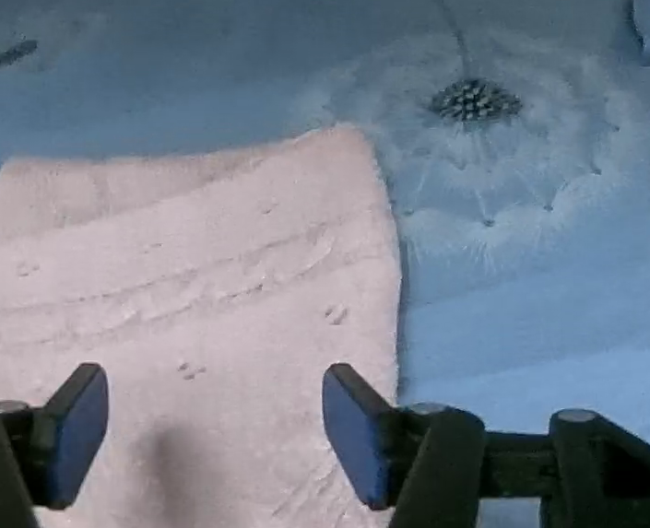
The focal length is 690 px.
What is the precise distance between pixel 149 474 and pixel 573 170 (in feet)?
0.684

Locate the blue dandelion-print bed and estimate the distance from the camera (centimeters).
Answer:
(618, 290), 22.5 centimeters

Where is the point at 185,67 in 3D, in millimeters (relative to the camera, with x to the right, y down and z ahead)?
(-86, -124, 414)

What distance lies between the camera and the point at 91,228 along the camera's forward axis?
267mm

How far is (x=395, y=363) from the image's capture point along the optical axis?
204 mm

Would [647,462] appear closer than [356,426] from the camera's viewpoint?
Yes

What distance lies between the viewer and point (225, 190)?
275 mm

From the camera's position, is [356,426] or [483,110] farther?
[483,110]

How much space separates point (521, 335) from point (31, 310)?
0.176 meters

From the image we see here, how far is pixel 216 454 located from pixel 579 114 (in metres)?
0.235

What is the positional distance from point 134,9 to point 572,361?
474 millimetres

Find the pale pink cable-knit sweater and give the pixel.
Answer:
[56, 310]

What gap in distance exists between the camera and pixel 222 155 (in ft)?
0.967

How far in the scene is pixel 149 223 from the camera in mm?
268

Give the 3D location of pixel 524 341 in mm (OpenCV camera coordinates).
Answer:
(65, 25, 215)

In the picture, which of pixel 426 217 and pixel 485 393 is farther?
pixel 426 217

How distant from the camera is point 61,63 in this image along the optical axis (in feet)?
1.532

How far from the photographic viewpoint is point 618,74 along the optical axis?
0.339m

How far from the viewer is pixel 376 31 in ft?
1.376
